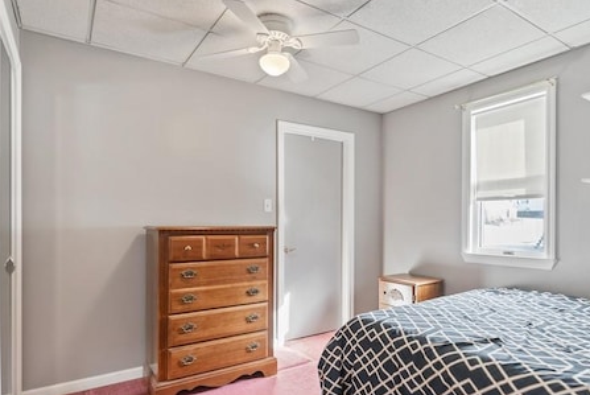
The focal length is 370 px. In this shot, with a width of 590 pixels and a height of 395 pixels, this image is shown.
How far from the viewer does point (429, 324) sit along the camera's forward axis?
1.85 meters

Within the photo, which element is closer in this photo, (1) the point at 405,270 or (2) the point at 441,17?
(2) the point at 441,17

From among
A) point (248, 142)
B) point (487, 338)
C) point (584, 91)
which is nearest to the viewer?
point (487, 338)

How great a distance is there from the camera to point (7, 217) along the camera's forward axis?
2321 millimetres

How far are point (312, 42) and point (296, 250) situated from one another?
6.68 ft

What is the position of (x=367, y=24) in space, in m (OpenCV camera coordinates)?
(0.48, -1.10, 2.43)

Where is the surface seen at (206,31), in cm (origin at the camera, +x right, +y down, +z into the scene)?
(-58, -110, 260)

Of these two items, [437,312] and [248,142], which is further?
[248,142]

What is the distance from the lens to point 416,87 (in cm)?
350

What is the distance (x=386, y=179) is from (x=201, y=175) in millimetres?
2142

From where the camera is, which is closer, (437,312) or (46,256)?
(437,312)

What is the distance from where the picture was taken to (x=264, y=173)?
3.51 m

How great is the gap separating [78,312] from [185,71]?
2.03 meters

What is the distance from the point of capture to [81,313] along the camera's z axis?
270 centimetres

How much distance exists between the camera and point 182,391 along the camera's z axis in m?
2.54

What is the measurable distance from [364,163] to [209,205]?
1.88m

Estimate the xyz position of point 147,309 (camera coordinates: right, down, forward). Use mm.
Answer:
(-1139, 883, 2866)

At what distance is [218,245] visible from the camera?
2668mm

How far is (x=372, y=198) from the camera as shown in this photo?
13.9ft

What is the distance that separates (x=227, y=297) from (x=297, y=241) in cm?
122

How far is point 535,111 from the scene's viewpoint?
2895mm

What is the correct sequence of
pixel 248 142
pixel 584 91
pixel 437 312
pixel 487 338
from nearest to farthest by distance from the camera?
pixel 487 338 → pixel 437 312 → pixel 584 91 → pixel 248 142

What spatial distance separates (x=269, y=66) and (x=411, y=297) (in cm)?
233
